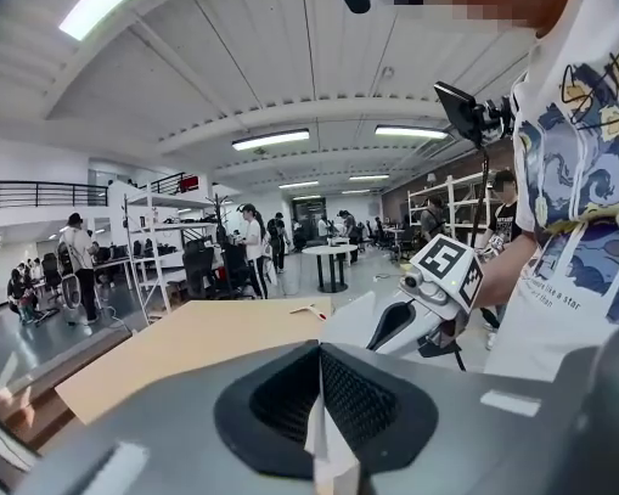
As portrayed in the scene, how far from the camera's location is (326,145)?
3.676 metres

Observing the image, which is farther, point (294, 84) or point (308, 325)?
point (294, 84)

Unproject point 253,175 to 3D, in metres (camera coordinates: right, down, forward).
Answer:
(-1.611, -2.066, 5.008)

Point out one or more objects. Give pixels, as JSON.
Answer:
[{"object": "tissue", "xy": [328, 445]}]

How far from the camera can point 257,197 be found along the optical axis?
5496 mm

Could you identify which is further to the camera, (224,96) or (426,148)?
(426,148)

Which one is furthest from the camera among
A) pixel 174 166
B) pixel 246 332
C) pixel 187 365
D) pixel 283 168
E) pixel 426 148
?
pixel 283 168

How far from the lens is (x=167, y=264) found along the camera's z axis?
5.142 metres

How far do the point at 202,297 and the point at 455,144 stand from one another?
16.664ft

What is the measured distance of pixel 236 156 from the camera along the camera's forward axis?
3685 millimetres

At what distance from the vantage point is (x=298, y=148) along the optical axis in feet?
12.396

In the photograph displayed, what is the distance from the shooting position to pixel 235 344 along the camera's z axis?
2.240 feet

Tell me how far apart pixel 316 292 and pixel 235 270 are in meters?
1.441

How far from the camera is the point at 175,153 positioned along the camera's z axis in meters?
2.863

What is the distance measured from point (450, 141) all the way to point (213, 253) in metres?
4.520

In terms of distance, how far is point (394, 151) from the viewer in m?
3.872

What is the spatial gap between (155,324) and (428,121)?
424.7 centimetres

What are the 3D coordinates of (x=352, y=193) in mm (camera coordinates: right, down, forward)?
(1296, -1651, 5433)
